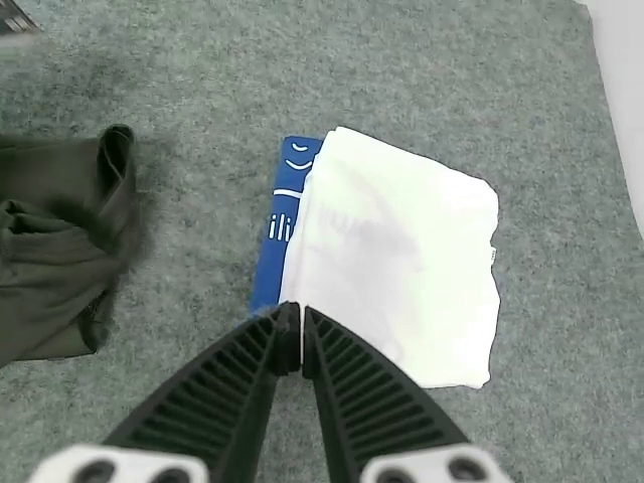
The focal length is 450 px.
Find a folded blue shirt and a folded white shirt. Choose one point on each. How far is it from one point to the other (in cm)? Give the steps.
Folded blue shirt: at (282, 211), depth ≈ 32.8 cm
Folded white shirt: at (403, 261), depth ≈ 30.7 cm
Difference in the image plane ≈ 9.1 cm
Depth difference = 32.8 − 30.7 = 2.1 cm
Distance = √(difference in the image plane² + depth difference²) = √(9.1² + 2.1²) = 9.3 cm
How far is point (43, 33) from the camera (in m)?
0.331
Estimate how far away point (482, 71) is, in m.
0.463
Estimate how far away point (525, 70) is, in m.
0.484
